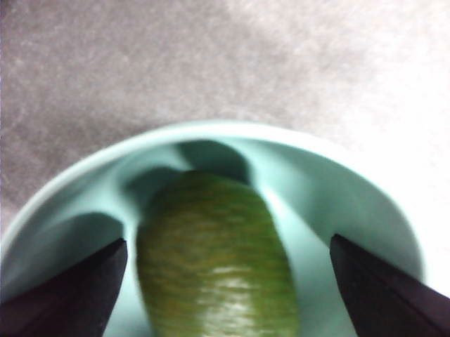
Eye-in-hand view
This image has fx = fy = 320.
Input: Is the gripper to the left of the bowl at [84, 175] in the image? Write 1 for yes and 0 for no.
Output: 0
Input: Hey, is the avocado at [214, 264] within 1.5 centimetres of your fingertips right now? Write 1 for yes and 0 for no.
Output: 0
